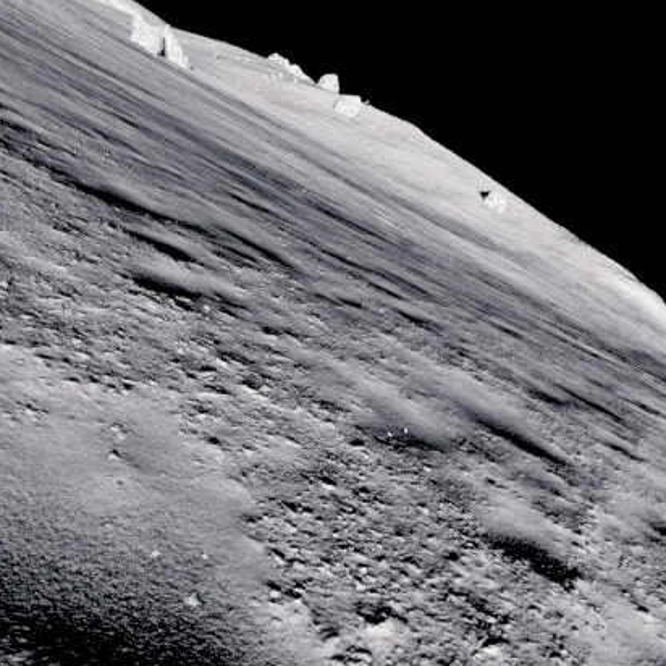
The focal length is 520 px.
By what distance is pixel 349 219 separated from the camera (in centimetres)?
1599

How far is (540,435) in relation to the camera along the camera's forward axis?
5223 millimetres

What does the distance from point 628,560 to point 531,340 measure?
830 centimetres

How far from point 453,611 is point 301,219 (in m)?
9.67

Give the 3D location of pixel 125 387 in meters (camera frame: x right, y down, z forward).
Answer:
(-1.04, 0.29, 2.71)

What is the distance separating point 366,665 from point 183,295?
3.16m

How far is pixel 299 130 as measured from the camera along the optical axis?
57481mm

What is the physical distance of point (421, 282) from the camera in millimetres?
11223

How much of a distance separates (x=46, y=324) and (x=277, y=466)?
57.8 inches

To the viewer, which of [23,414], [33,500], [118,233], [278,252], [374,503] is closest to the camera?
[33,500]

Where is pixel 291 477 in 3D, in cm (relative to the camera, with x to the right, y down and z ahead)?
(-20, 75, 261)

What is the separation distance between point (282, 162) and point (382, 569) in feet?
74.3

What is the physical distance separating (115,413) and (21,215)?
249cm

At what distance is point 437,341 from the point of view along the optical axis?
6876mm

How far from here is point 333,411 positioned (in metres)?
3.54

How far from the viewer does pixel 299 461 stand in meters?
2.78

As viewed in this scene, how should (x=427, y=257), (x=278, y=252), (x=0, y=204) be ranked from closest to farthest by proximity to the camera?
(x=0, y=204)
(x=278, y=252)
(x=427, y=257)

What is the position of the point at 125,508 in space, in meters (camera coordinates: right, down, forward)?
(-0.78, 0.67, 1.96)

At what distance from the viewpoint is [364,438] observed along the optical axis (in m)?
3.37

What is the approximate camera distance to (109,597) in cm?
160

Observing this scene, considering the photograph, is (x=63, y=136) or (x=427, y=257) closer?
(x=63, y=136)

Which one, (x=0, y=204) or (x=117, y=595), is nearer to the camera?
(x=117, y=595)

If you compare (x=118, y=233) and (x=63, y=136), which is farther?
(x=63, y=136)
